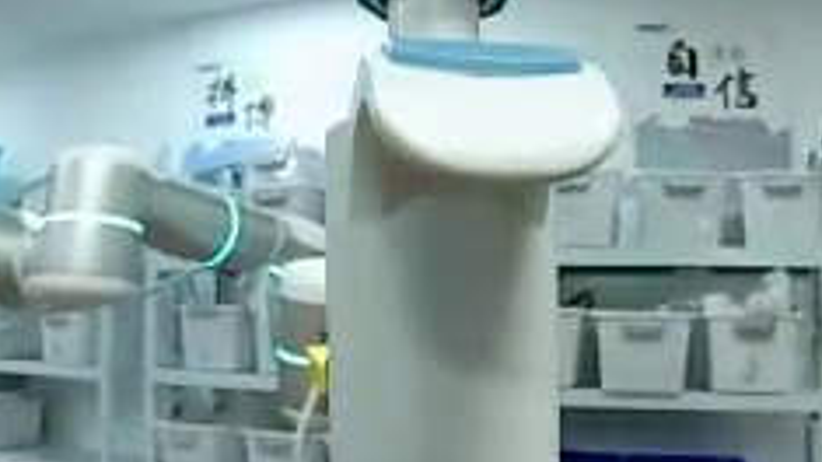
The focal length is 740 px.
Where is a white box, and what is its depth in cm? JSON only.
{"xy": [641, 344], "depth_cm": 203.9}
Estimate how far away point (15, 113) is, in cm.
350.5
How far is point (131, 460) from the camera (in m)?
2.910
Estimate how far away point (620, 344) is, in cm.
205.8
